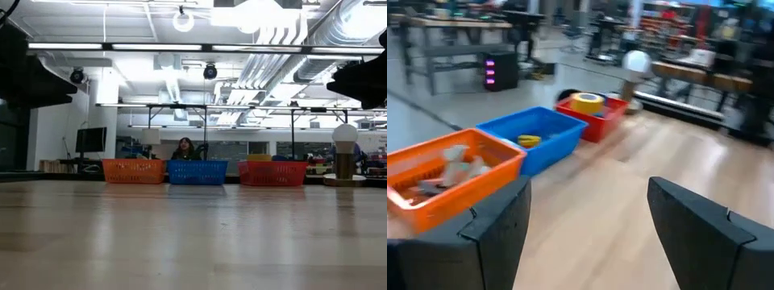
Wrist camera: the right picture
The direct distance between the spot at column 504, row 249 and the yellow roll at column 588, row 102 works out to 0.452 metres.
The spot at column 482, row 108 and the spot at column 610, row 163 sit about 2.813 metres from each other.
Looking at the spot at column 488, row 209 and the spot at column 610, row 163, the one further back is the spot at column 610, row 163.
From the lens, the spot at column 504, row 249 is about 0.073 metres away.
